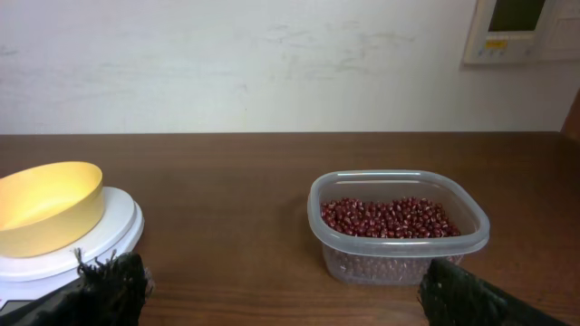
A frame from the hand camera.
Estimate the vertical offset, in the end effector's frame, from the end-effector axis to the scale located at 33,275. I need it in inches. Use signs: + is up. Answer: -5.3
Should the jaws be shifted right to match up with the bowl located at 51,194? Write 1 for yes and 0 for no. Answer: 0
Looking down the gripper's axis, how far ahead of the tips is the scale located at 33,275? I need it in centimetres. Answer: 12.7
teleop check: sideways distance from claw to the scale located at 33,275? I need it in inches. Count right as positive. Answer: -9.3
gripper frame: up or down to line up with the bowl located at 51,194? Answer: down
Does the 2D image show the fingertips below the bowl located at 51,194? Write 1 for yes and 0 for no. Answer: 1
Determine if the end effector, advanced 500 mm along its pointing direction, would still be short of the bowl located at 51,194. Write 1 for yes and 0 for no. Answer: 0
